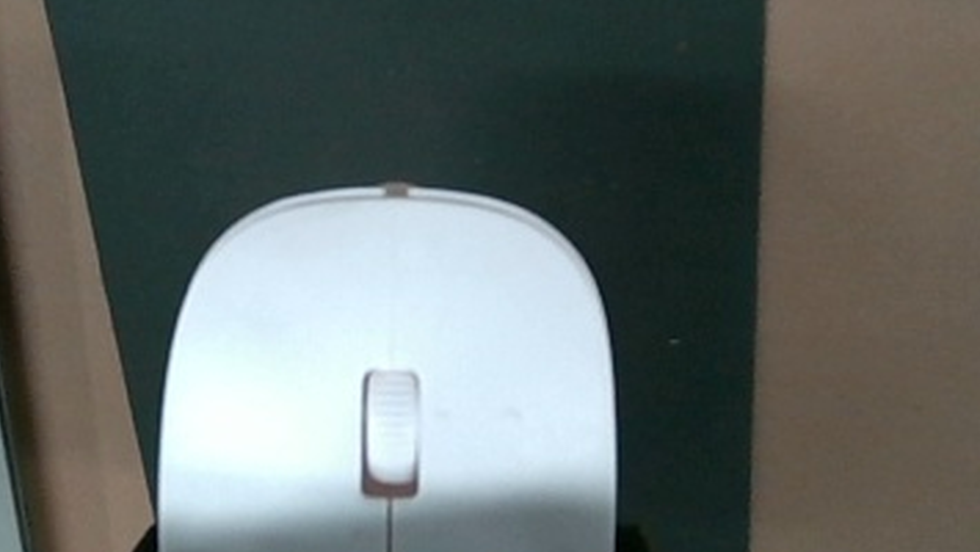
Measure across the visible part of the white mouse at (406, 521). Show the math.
Real span ≈ 5.5 cm
Opposite edges: (158, 521), (614, 521)
Span in pixels = 614 - 158 = 456 px
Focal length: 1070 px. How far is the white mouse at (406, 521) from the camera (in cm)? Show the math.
Depth = focal length * real span / span in pixels = 1070 * 5.5 / 456 = 12.9 cm
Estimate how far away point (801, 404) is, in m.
0.269
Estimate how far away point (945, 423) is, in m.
0.268
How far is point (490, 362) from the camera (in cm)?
12.7
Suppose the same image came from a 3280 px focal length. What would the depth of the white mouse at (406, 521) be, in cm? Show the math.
Depth = focal length * real span / span in pixels = 3280 * 5.5 / 456 = 39.6 cm
